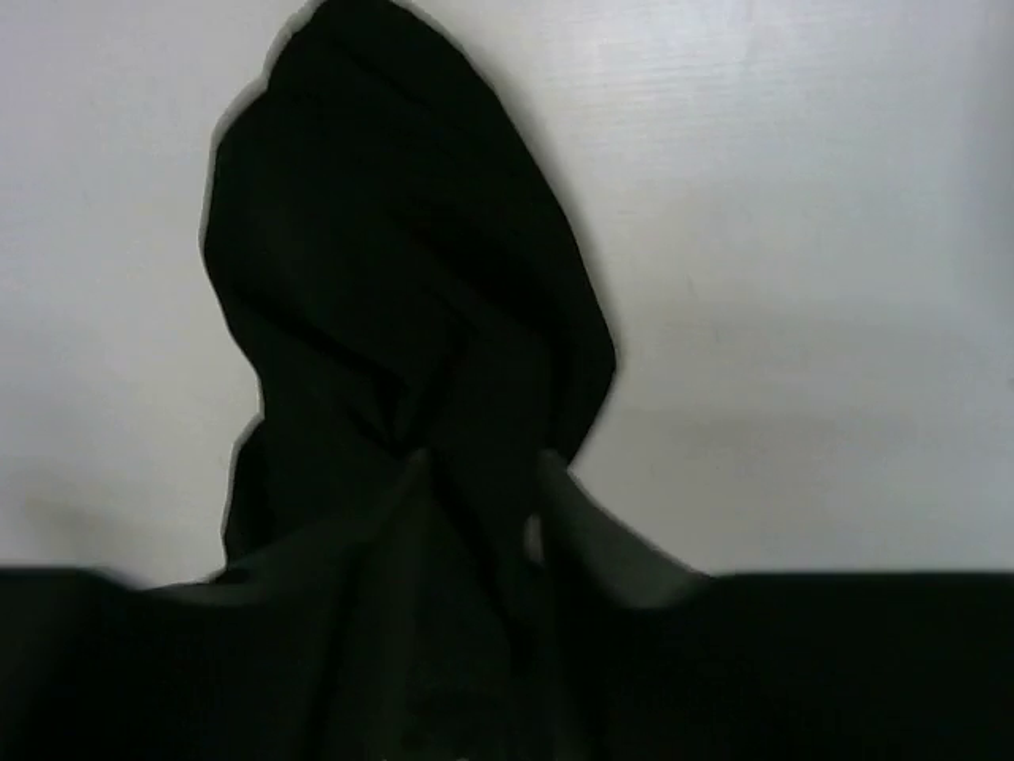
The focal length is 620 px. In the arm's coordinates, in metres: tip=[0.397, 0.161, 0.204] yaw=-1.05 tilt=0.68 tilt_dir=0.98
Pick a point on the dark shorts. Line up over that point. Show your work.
Dark shorts: at (396, 270)
Spot straight below the gripper: (618, 325)
Offset right in the picture ≈ -0.104 m
Offset up in the picture ≈ 0.027 m
Picture right, in the arm's axes = (cos(yaw), sin(yaw)) = (cos(-1.05), sin(-1.05)) = (0.498, -0.867)
Picture up, in the arm's axes = (-sin(yaw), cos(yaw)) = (0.867, 0.498)
Move = offset right × picture right + offset up × picture up = -0.104 × (0.498, -0.867) + 0.027 × (0.867, 0.498) = (-0.028, 0.104) m
Goal = tip + move = (0.397, 0.161) + (-0.028, 0.104) = (0.369, 0.265) m
Length of the move = √((-0.028)² + 0.104²) = 0.108 m
Lined up to begin with (within 0.02 m)? 0.108 ≥ 0.02, so no
